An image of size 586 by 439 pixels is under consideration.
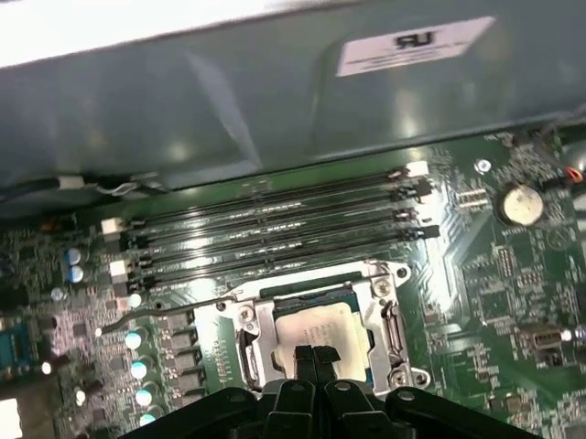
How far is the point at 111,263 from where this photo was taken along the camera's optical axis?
169mm

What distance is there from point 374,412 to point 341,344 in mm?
83

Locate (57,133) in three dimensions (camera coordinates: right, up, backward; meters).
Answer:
(-0.063, 0.024, -0.097)

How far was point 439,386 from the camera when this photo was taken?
0.611ft

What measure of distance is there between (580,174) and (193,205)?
7.31 inches

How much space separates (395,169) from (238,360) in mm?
126

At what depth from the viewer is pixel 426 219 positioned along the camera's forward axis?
0.599 feet

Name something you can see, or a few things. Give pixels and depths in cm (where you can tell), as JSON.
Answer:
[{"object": "thin wire lever", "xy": [156, 310]}, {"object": "green circuit board", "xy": [513, 303], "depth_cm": 18.7}, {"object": "cpu cover", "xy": [389, 310], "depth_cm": 18.1}]

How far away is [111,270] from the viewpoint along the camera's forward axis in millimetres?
170

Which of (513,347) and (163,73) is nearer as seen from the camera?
(163,73)

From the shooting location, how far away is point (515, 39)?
8.4 centimetres

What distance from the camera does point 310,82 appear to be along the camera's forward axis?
0.087 meters

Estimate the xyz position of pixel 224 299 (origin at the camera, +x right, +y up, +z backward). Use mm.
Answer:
(-33, -39, -184)

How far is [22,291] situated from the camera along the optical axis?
18.6 cm

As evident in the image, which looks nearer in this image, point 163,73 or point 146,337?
point 163,73

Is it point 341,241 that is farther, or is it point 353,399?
point 341,241

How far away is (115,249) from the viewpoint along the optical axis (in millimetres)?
169

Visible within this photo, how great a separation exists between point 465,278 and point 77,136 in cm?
18.1
